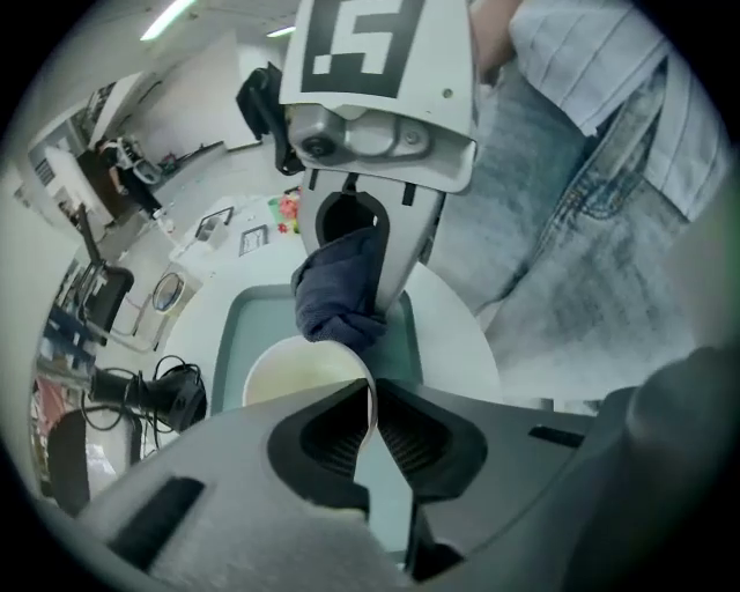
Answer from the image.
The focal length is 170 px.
Input: Could you work out the distance between the spot at pixel (x=346, y=256) and the mug at pixel (x=295, y=376)?
Output: 10.4 cm.
Input: Which is further off, the spot at pixel (x=465, y=253) or the spot at pixel (x=283, y=360)?
Output: The spot at pixel (x=465, y=253).
Input: The spot at pixel (x=219, y=243) and the spot at pixel (x=385, y=214): distance?
Output: 80.3 cm.
Input: What is the depth value of the mug at pixel (x=295, y=376)?
Output: 12.9 cm.
Input: Is the spot at pixel (x=461, y=328) more distant from the camera than 9 cm?
Output: Yes.
Input: Give me the depth of the spot at pixel (x=385, y=214).
Output: 9.7 cm.
Input: What's the distance to the spot at pixel (x=346, y=256) from the camera position?
Output: 12.0 cm.
Input: Give the depth of the spot at pixel (x=219, y=243) relative to the camera.
Output: 57.5 cm.
